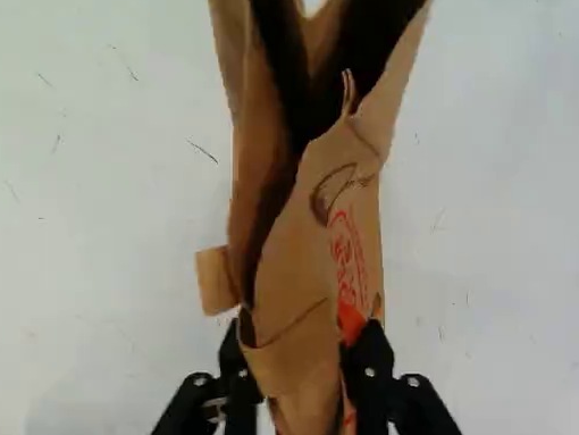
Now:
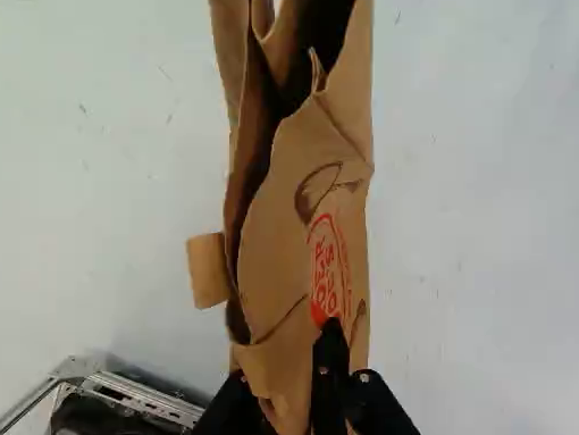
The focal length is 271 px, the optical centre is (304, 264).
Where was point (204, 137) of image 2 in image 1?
[105, 159]
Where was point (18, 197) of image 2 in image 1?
out of view
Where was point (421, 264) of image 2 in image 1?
[416, 300]
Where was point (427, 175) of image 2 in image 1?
[412, 185]
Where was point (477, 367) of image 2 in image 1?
[499, 421]
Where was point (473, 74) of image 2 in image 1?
[462, 46]
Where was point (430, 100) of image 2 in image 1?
[407, 85]
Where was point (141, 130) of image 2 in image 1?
[20, 156]
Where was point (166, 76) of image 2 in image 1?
[45, 83]
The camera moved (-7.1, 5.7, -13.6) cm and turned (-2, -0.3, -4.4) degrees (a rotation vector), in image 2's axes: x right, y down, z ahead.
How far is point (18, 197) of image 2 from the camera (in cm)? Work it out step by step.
Same point in image 1: out of view, so can't triangulate
Depth ≈ 49.8 cm
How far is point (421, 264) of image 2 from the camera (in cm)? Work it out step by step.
Same point in image 1: (416, 300)
Lens distortion: small
Without the rotation = (416, 300) rotated by (2, 0.3, 4.4) degrees = (414, 299)
Disparity in y = 299 - 264 = 35 px
Pixels from centre = 299 - 264 = 35 px
Depth = (focal length · move down - pixels from centre · move ahead) / disparity = (271 · 5.7 - 35 · (-13.6)) / 35 = (1544.7 - (-476)) / 35 = 2020.7 / 35 = 57.7 cm
